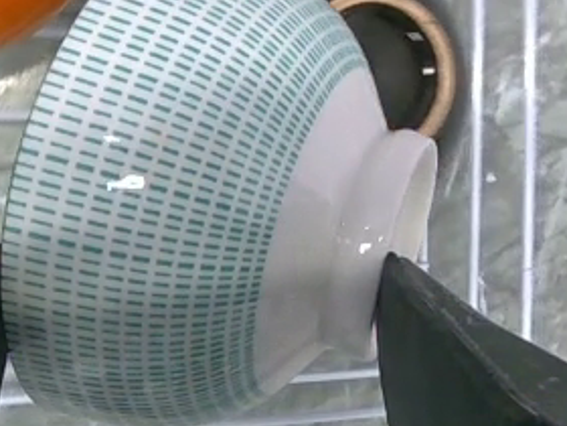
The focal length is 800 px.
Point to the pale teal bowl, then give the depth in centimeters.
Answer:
(163, 171), 12.9 centimeters

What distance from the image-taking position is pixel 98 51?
129 mm

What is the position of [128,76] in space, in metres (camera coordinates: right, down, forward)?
(-0.026, -0.023, 0.128)

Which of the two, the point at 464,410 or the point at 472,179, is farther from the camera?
the point at 472,179

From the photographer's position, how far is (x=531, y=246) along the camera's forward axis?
364mm

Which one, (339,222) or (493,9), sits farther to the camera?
(493,9)

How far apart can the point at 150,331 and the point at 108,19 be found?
54 millimetres

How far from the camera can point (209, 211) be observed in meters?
0.132

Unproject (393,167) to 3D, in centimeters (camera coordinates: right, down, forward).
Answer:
(2.0, -0.9, 14.9)

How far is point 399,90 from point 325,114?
4.34 inches

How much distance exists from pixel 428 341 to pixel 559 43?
0.921ft

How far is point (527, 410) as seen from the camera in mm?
81

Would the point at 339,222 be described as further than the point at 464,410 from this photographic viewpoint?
Yes

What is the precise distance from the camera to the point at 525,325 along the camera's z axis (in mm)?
367

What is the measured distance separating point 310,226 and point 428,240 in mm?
217

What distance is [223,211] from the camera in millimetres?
133

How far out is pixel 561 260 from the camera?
1.211 ft

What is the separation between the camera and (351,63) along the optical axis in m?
0.155
